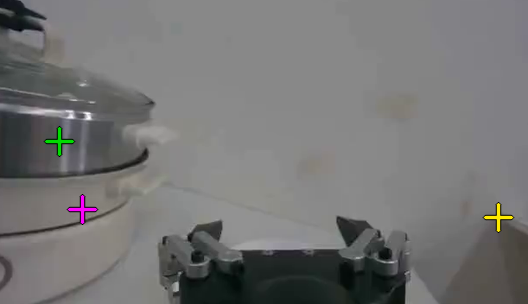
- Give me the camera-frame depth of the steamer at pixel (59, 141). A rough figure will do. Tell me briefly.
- Roughly 270 mm.
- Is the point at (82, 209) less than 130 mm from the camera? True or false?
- False.
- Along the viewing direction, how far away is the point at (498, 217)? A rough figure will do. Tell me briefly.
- It's roughly 634 mm from the lens.
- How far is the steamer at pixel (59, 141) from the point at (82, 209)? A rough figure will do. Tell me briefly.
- It comes to 80 mm.
